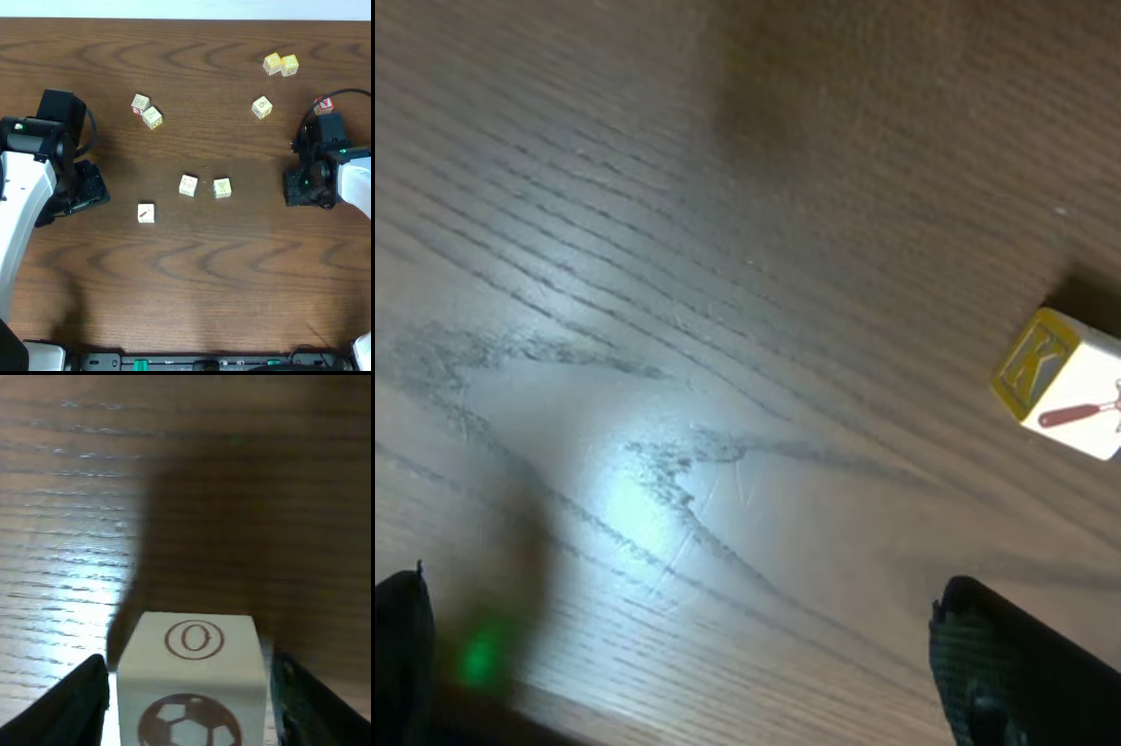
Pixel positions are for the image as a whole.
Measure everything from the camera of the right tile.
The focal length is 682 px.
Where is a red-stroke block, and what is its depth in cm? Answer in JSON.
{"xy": [1079, 385], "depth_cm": 19.1}
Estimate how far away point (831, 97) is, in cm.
19.2
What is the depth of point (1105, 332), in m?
0.21
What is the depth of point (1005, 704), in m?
0.08
